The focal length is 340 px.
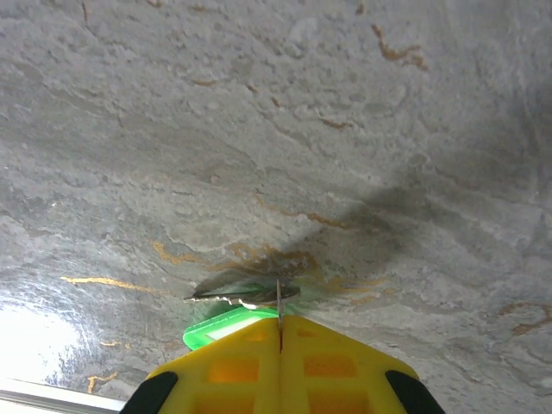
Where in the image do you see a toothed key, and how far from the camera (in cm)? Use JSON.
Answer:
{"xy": [241, 296], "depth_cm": 11.3}

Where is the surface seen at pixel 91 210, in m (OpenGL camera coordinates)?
(-0.059, -0.001, -0.107)

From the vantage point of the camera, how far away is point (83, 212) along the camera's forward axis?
10.8 cm

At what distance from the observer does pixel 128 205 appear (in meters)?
0.105

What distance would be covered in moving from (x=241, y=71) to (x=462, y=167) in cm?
6.2

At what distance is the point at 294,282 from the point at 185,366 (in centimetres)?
4.9

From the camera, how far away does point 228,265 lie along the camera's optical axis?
0.359 feet

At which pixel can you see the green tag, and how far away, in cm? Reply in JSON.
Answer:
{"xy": [216, 328], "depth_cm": 11.7}

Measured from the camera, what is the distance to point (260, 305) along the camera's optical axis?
0.111 meters

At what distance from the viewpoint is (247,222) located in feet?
0.334

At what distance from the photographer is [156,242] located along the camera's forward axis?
0.109 m

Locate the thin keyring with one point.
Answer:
[279, 293]

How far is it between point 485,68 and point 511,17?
11 millimetres

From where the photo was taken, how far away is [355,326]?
113mm

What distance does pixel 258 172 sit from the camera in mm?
95

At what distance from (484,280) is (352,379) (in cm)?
6.1

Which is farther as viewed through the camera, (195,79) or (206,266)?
(206,266)

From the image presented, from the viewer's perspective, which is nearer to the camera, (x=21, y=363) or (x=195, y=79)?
(x=195, y=79)

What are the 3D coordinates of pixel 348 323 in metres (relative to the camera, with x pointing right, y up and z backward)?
(0.024, -0.039, -0.113)

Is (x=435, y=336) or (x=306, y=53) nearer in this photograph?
(x=306, y=53)
